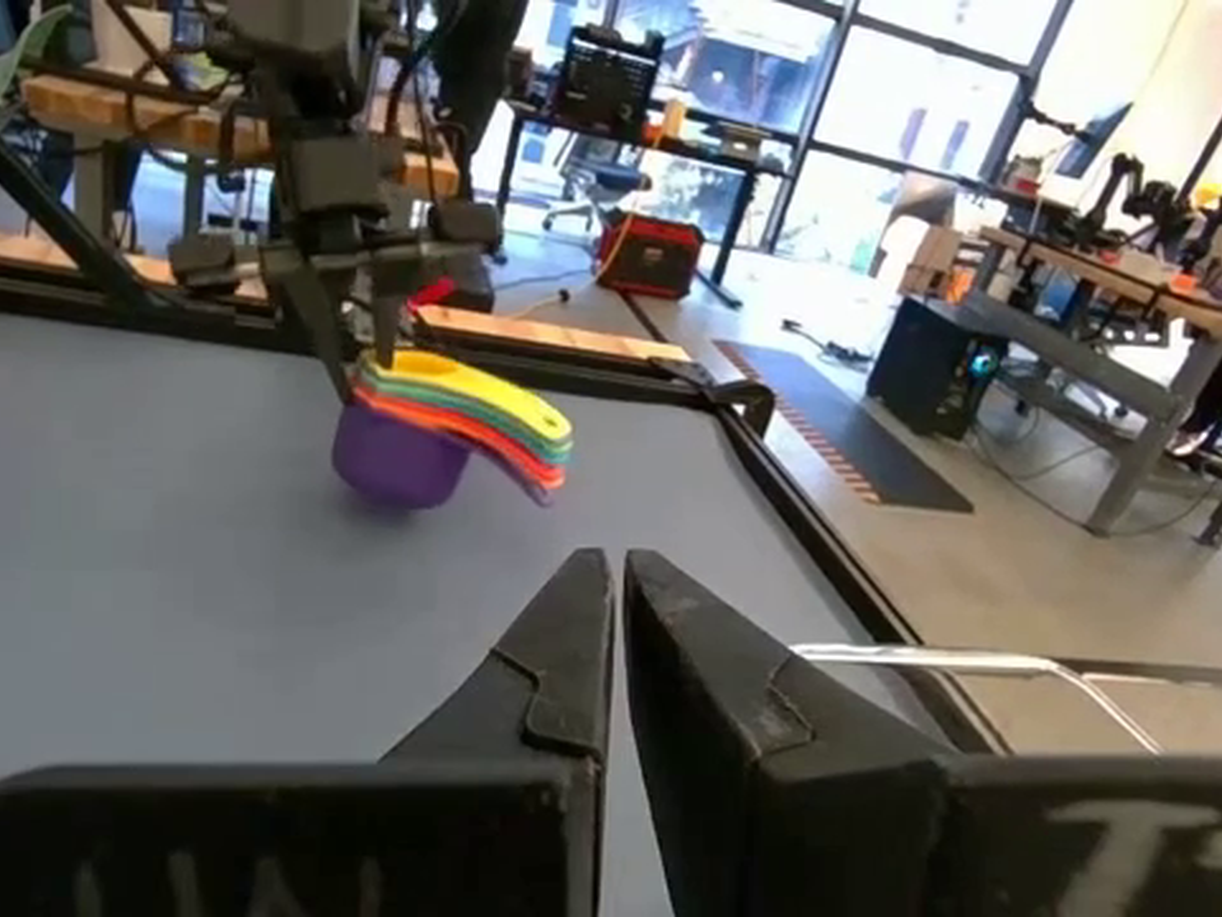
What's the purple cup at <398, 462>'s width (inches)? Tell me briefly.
2.9 inches
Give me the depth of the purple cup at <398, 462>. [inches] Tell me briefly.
Close to 19.0 inches.
